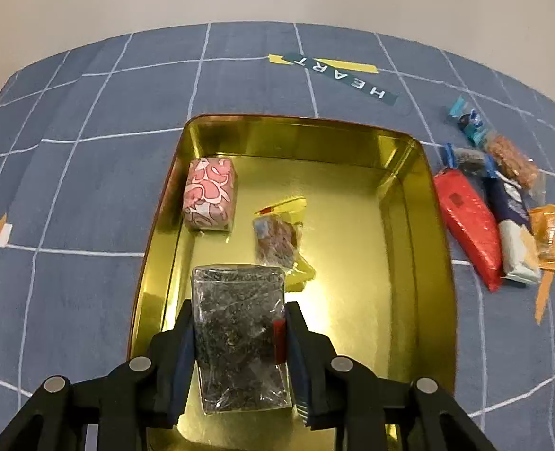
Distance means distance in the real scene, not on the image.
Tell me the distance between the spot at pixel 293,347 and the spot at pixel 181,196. 136 millimeters.
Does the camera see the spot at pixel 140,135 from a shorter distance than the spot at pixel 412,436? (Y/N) N.
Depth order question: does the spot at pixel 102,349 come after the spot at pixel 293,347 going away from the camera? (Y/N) Y.
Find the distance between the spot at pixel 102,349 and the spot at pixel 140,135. 192 millimeters.
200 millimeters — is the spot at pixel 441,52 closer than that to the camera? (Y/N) N.
